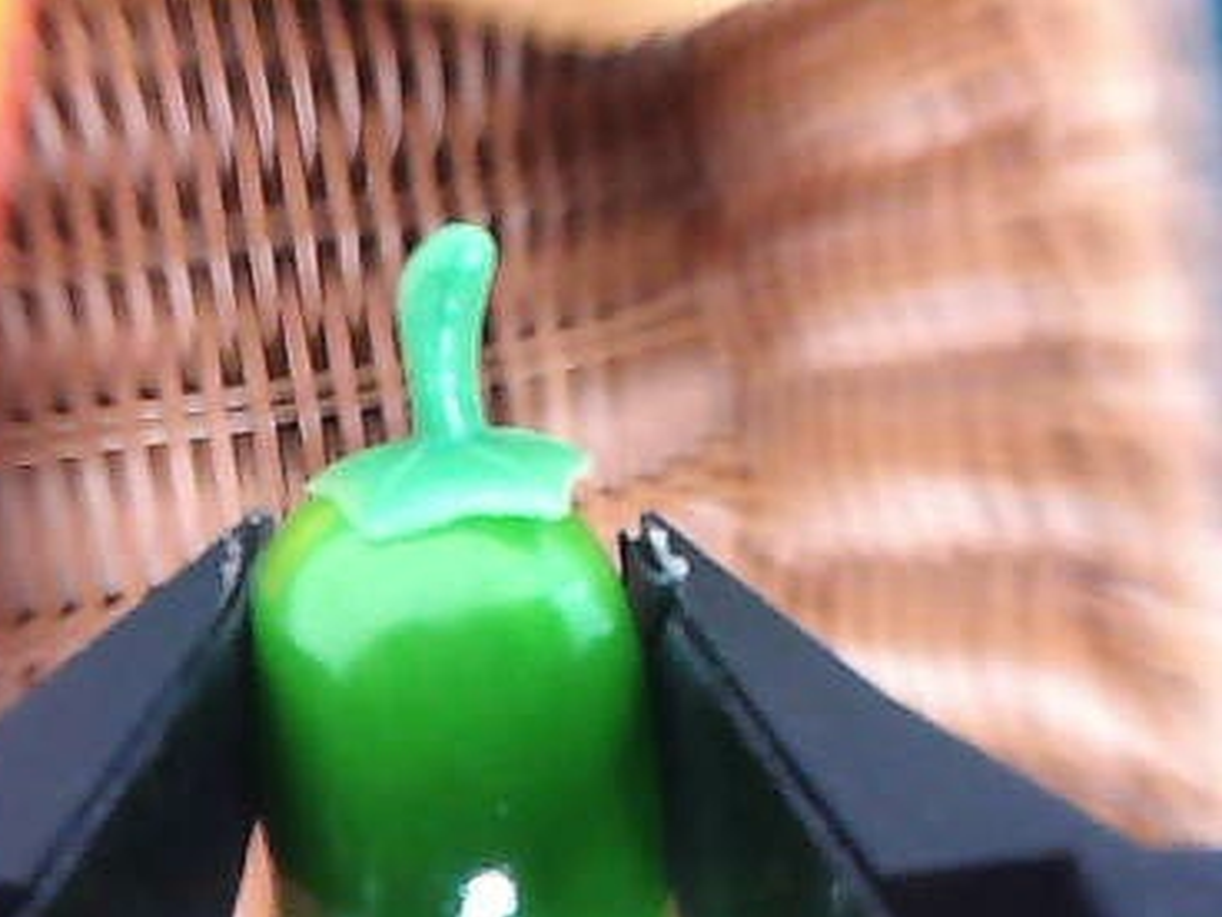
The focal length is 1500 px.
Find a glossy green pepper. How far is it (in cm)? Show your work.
Location: (463, 775)
Endpoints: (264, 680), (633, 633)
Size in the image = √((633 - 264)² + (680 - 633)²) = 372 px
Actual size ≈ 2.6 cm
Depth = focal length × actual size / size in the image = 1500 × 2.6 / 372 = 10.5 cm
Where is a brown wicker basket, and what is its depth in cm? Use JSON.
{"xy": [874, 277], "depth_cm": 17.3}
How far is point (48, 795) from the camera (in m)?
0.09
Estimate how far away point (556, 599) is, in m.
0.10
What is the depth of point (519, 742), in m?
0.10
